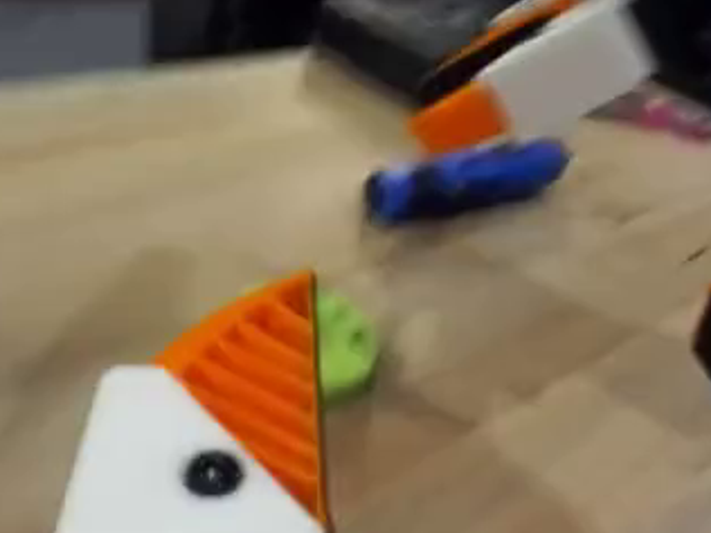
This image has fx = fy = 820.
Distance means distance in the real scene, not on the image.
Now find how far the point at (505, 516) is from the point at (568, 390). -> 12 centimeters
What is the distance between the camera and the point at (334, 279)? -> 53 centimeters
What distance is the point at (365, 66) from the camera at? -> 82 centimeters
